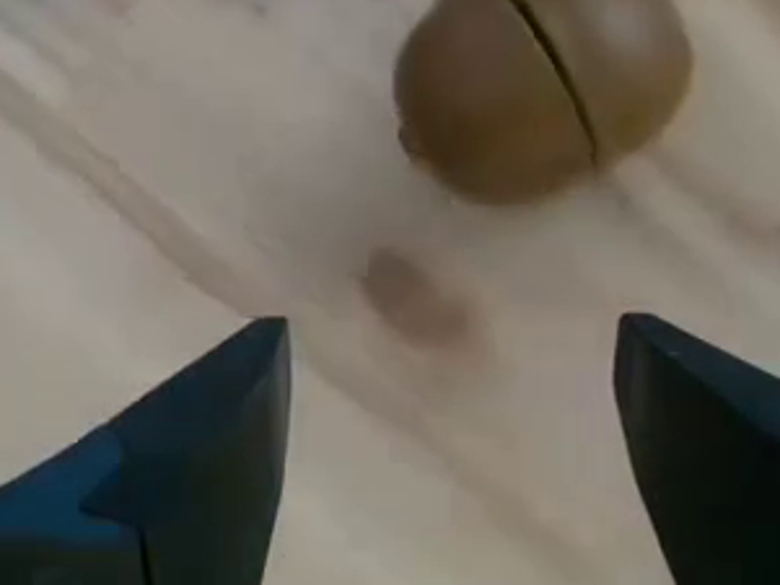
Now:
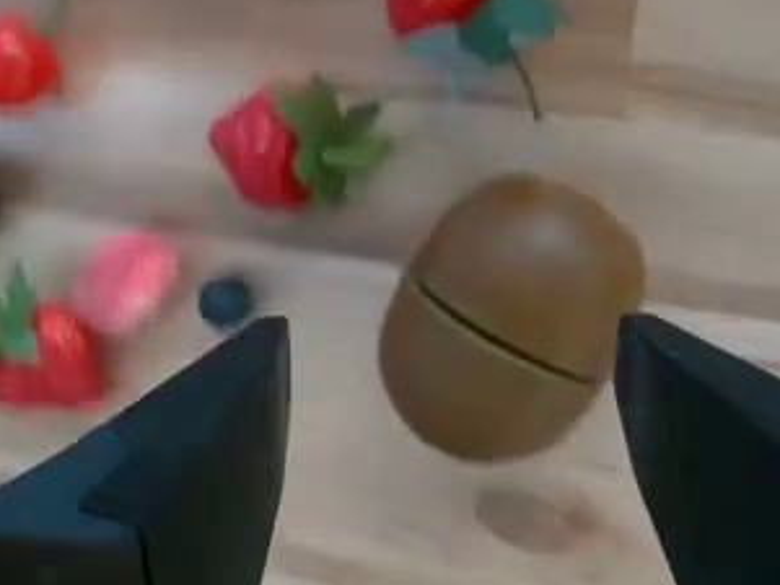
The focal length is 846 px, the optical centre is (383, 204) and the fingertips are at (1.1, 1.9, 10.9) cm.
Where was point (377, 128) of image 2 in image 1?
out of view
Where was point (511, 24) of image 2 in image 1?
out of view
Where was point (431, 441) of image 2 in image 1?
[416, 140]
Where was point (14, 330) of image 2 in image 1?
out of view
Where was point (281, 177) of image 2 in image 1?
out of view
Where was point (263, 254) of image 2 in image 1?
out of view
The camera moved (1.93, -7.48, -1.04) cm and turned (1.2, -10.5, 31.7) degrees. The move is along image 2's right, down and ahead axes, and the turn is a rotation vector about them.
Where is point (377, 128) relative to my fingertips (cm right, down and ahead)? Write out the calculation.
Match in image 1: out of view, so can't triangulate
Depth by eye ≈ 21.2 cm
Right of the camera = (x − centre x) × depth / focal length = (377 − 383) × 21.2 / 846 = -0.2 cm
Down from the camera = (y − centre y) × depth / focal length = (128 − 204) × 21.2 / 846 = -1.9 cm
From the fingertips = (right, down, depth) − fingertips = (-0.2, -1.9, 21.2) − (1.1, 1.9, 10.9) = (-1.3, -3.8, 10.3) cm
Between the fingers? no
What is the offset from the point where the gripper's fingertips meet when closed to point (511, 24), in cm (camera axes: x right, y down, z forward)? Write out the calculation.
Match in image 1: out of view, so can't triangulate
Depth by eye ≈ 17.7 cm
Right of the camera = (x − centre x) × depth / focal length = (511 − 383) × 17.7 / 846 = 2.7 cm
Down from the camera = (y − centre y) × depth / focal length = (24 − 204) × 17.7 / 846 = -3.8 cm
From the fingertips = (right, down, depth) − fingertips = (2.7, -3.8, 17.7) − (1.1, 1.9, 10.9) = (1.6, -5.7, 6.8) cm
Between the fingers? no
